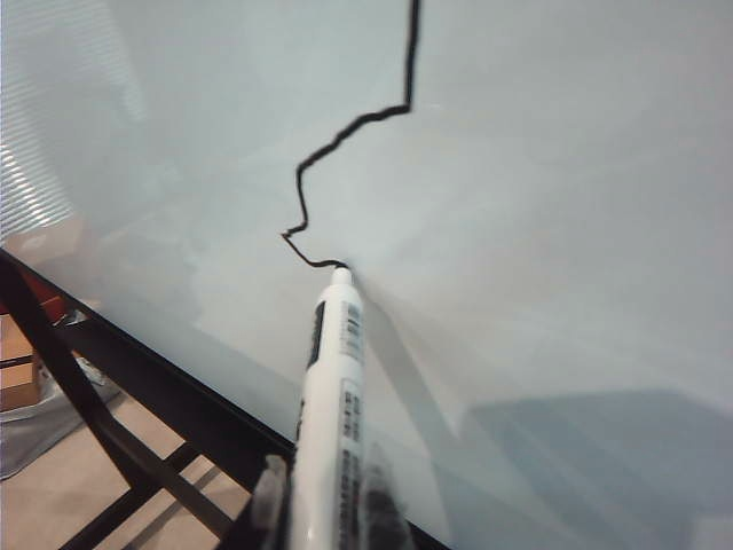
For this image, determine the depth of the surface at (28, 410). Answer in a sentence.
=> That's 1.407 metres.
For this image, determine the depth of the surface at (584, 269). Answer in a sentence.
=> That's 0.124 metres.
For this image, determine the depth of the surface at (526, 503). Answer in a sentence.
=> That's 0.192 metres.
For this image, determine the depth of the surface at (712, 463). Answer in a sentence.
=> That's 0.129 metres.
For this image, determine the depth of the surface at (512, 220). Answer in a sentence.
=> That's 0.130 metres.
